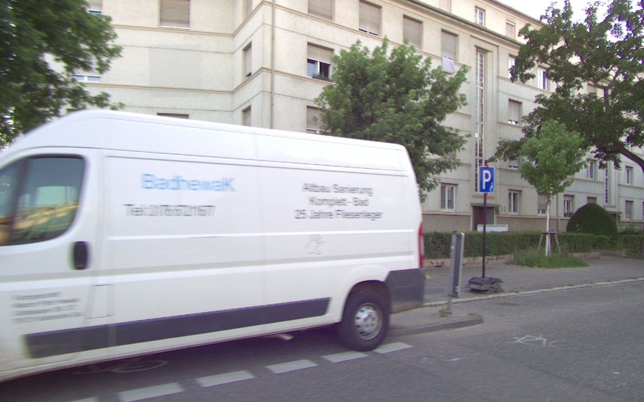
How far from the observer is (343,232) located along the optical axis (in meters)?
4.72

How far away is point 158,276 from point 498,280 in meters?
10.0

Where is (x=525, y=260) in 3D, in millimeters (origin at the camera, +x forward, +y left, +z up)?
(15892, -7646, -2162)

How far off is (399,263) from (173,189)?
2.85 meters

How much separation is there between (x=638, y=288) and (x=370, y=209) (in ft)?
29.9

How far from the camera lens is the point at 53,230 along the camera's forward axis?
123 inches

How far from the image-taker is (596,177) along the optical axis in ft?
119

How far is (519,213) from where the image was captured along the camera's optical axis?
29.8 meters

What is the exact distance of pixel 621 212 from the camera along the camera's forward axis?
3902 centimetres

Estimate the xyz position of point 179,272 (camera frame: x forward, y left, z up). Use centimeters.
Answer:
(366, 130, -62)

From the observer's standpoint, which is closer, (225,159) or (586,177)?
(225,159)

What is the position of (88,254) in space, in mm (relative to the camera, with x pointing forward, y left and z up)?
(3233, 1893, -412)

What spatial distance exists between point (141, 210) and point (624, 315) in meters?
7.66

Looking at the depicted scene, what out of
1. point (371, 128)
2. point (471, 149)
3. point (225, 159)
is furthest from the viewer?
point (471, 149)

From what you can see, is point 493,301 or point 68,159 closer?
point 68,159

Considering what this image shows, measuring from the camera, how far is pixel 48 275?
3.09 m

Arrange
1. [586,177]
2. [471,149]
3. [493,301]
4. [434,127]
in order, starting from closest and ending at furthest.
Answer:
[493,301] < [434,127] < [471,149] < [586,177]

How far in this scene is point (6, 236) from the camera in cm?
296

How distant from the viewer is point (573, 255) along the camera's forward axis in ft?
56.1

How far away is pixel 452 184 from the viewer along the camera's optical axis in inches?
1036

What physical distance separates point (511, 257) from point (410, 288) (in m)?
12.8

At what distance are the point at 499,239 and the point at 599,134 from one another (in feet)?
26.9

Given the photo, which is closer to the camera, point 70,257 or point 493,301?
point 70,257
